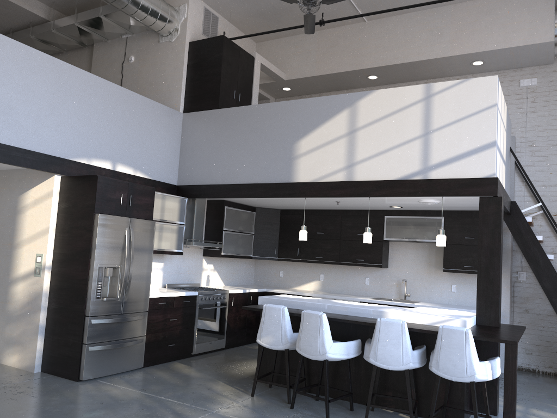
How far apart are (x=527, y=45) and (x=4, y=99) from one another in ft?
21.9

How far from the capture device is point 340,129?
19.5ft

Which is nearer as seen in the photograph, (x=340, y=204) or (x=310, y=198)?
(x=310, y=198)

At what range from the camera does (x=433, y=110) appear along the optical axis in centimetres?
541

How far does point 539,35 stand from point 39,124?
6558mm

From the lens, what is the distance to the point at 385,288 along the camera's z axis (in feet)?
25.7

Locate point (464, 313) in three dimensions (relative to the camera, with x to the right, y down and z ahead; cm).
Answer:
(199, 103, 516)

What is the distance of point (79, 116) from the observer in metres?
5.70

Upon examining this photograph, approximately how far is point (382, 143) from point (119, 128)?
333 centimetres

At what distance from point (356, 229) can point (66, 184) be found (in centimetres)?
440

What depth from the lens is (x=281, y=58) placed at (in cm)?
878

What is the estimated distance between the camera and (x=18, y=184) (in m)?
5.77

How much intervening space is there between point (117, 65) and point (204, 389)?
5666mm

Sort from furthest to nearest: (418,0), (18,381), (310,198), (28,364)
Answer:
1. (418,0)
2. (310,198)
3. (28,364)
4. (18,381)

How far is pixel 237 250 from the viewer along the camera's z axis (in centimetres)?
799

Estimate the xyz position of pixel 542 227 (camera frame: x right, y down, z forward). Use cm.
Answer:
(391, 17, 716)

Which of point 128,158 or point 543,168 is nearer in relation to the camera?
point 128,158

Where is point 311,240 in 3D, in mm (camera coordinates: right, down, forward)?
(560, 414, 8204)

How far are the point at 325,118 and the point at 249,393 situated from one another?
11.1 feet

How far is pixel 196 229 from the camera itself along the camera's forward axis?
7.15m

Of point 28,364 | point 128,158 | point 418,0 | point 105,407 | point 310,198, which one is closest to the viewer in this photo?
point 105,407

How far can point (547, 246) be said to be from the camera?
7100mm
